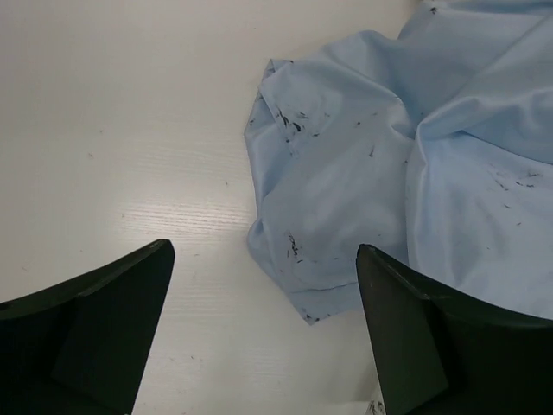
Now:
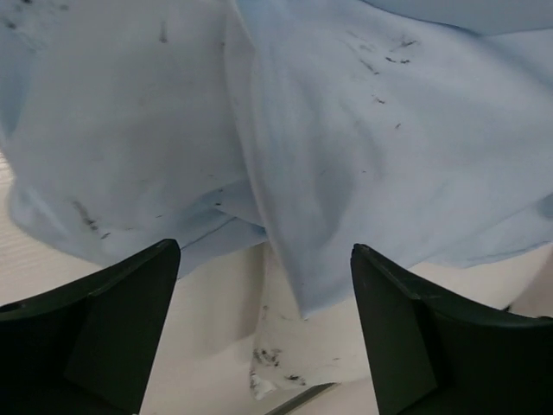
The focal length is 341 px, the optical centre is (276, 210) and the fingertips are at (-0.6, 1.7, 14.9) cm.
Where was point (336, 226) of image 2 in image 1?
[461, 280]
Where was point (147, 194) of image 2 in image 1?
[334, 241]
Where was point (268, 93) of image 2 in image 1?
[429, 190]
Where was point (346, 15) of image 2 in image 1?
[489, 154]
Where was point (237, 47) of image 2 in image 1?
[414, 163]
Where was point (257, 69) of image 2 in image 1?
[425, 176]
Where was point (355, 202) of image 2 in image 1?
[479, 267]
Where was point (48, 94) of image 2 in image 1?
[294, 176]
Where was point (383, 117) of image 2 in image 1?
[508, 216]
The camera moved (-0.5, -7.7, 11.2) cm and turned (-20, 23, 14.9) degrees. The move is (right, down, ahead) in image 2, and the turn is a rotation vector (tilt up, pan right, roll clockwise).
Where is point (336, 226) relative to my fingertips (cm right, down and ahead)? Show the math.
Match in image 1: (461, 280)
Lens distortion: small
Without the rotation = (461, 280) rotated by (20, -23, -14.9) degrees = (305, 130)
Disparity in y = 130 - 226 = -96 px
Pixels from centre = 130 - 210 = -80 px
Depth = (focal length × move down - pixels from centre × move ahead) / disparity = (341 × (-7.7) - (-80) × 11.2) / (-96) = (-2625.7 - (-896)) / (-96) = -1729.7 / (-96) = 18.0 cm
Right of the camera = (x - centre x) × depth / focal length = (336 - 276) × 18.0 / 341 = 3.2 cm
Down from the camera = (y - centre y) × depth / focal length = (226 - 210) × 18.0 / 341 = 0.8 cm
From the fingertips = (right, down, depth) - fingertips = (3.2, 0.8, 18.0) - (-0.6, 1.7, 14.9) = (3.8, -0.9, 3.1) cm
Would the fingertips close on that exact spot? no
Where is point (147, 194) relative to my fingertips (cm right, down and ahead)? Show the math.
Match in image 1: (334, 241)
Lens distortion: small
Without the rotation = (334, 241) rotated by (20, -23, -14.9) degrees = (185, 121)
Disparity in y = 121 - 194 = -73 px
Pixels from centre = 121 - 210 = -89 px
Depth = (focal length × move down - pixels from centre × move ahead) / disparity = (341 × (-7.7) - (-89) × 11.2) / (-73) = (-2625.7 - (-996.8)) / (-73) = -1628.9 / (-73) = 22.3 cm
Right of the camera = (x - centre x) × depth / focal length = (147 - 276) × 22.3 / 341 = -8.4 cm
Down from the camera = (y - centre y) × depth / focal length = (194 - 210) × 22.3 / 341 = -1.0 cm
From the fingertips = (right, down, depth) - fingertips = (-8.4, -1.0, 22.3) - (-0.6, 1.7, 14.9) = (-7.8, -2.7, 7.4) cm
Would the fingertips close on that exact spot? no
